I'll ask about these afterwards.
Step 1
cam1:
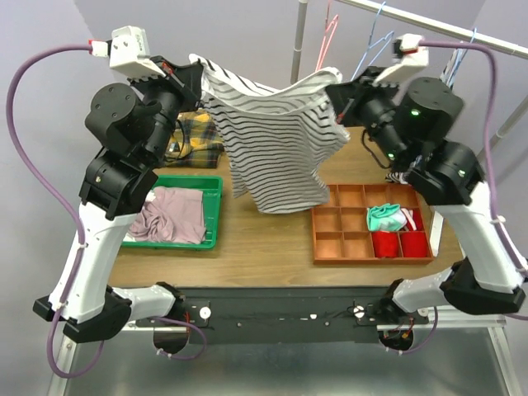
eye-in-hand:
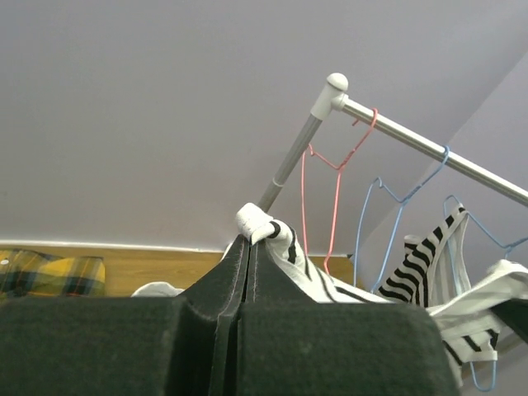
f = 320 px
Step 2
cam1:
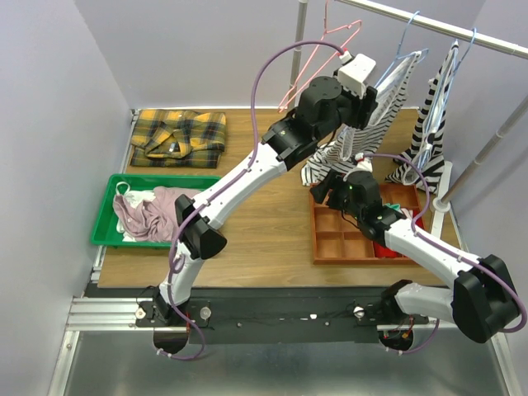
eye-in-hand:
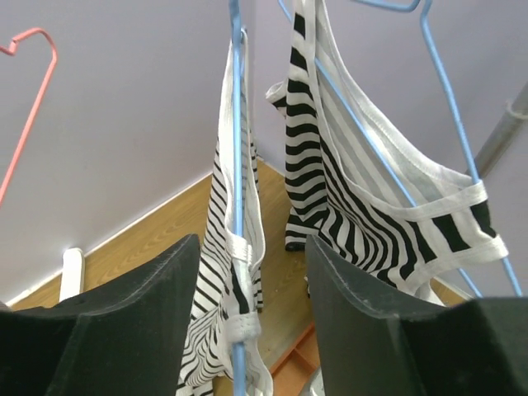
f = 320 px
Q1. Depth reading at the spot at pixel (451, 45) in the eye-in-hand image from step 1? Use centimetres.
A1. 66.4 cm.

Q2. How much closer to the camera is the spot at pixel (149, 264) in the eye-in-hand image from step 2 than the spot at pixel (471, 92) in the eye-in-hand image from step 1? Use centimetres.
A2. 66.8 cm.

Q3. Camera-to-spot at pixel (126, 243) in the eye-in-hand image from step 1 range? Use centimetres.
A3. 79.2 cm.

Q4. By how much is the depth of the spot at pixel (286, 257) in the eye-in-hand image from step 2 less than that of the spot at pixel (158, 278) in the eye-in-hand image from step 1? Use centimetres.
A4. 14.5 cm.

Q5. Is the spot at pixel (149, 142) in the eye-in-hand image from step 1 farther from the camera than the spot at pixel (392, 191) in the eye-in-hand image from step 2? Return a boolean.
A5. True

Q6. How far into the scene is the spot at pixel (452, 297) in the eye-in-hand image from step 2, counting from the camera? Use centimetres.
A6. 57.8 cm.

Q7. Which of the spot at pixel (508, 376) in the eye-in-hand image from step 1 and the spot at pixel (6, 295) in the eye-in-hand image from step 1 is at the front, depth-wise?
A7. The spot at pixel (6, 295) in the eye-in-hand image from step 1.

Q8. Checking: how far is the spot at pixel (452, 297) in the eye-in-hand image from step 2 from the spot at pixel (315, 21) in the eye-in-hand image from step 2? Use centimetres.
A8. 52.1 cm.

